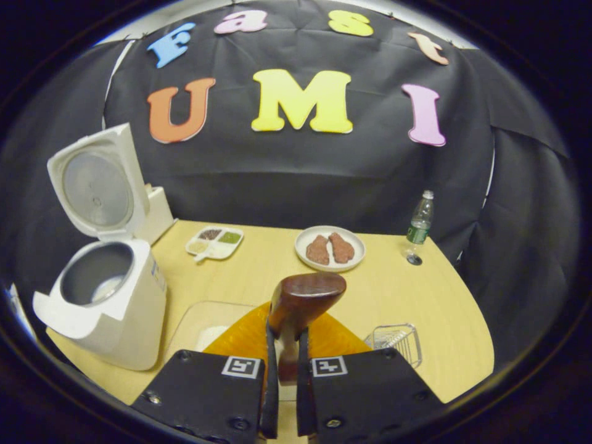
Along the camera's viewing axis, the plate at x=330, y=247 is 22.8 in out.
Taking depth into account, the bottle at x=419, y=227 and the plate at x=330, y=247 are 10.9 in apart.
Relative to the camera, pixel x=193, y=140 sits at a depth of 25.2 in.
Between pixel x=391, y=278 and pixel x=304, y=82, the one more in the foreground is pixel x=391, y=278.
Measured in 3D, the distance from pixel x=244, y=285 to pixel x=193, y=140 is 25.0 in.
